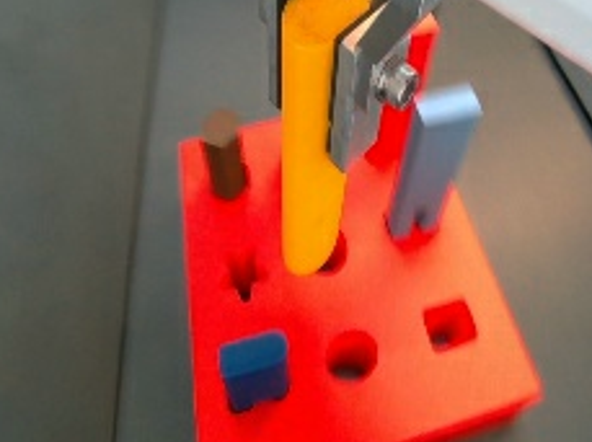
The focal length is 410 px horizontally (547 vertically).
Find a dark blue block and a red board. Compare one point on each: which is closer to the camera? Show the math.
Dark blue block: pixel (254, 370), depth ~ 22.9 cm
Red board: pixel (417, 368), depth ~ 27.8 cm
Depths: 22.9 < 27.8
Answer: dark blue block
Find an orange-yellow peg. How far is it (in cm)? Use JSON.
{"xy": [314, 19], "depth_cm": 11.9}
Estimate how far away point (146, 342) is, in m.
0.338
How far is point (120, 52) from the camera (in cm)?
45.1
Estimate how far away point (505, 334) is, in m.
0.289
